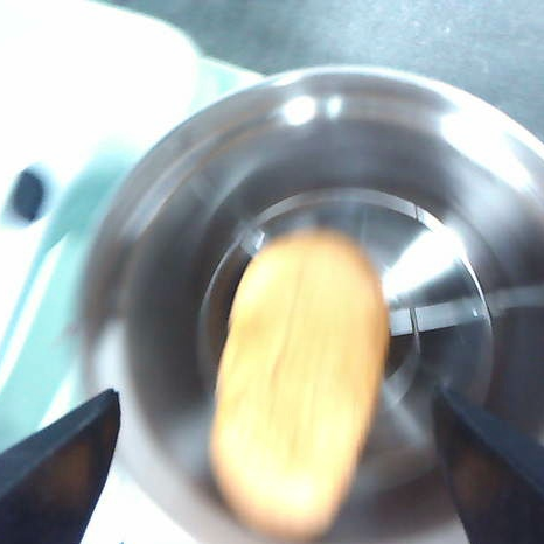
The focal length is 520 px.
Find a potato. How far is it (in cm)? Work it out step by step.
Position in the image: (300, 376)
Endpoints: (263, 533), (332, 232)
Size in the image = √((332 - 263)² + (533 - 232)²) = 309 px
Real size ≈ 9.7 cm
Distance from the camera = focal length · real size / size in the image = 520 · 9.7 / 309 = 16.3 cm
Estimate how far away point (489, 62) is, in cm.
29.2
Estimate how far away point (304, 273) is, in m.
0.16
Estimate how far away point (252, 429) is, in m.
0.16
